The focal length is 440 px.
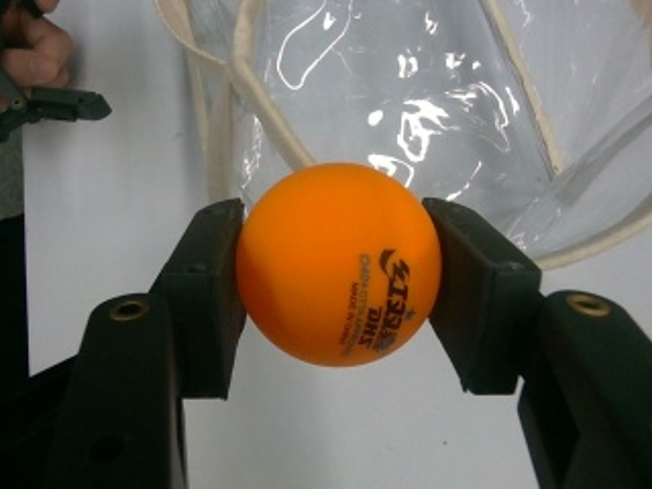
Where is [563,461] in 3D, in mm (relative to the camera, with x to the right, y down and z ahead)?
(35, 32, 67)

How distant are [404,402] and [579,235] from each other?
0.548 feet

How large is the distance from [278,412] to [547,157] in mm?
261

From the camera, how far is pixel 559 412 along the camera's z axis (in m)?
0.069

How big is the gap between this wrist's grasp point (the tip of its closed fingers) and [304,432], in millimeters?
222

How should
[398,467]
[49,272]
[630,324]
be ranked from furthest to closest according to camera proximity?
1. [49,272]
2. [398,467]
3. [630,324]

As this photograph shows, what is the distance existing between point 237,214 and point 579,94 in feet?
1.049

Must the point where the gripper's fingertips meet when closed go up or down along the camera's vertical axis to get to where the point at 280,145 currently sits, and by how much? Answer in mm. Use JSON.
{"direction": "up", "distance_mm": 33}

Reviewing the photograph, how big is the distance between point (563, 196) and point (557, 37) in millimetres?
123

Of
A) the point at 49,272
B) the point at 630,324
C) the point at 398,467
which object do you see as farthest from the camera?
the point at 49,272

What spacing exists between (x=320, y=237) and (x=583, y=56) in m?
0.343

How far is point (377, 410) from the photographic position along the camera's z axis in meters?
0.299

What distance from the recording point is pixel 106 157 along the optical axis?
34.4 cm

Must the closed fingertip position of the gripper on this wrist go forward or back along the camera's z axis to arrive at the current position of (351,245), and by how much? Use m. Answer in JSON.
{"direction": "back", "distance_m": 0.028}

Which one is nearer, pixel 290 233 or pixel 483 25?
pixel 290 233

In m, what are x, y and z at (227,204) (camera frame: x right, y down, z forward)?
(-0.025, -0.010, 0.110)

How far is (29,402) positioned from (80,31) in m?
0.406

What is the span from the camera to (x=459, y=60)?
0.343 m

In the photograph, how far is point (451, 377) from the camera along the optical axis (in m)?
0.302

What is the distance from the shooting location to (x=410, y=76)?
0.343m

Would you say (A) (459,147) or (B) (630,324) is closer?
(B) (630,324)

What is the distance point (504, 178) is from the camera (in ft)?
1.065

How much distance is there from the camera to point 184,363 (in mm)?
78

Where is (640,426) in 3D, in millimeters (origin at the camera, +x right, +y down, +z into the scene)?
(35, 21, 52)

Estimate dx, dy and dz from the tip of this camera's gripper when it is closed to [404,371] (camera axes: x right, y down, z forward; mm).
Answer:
(50, 80, 191)

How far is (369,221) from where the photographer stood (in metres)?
0.087
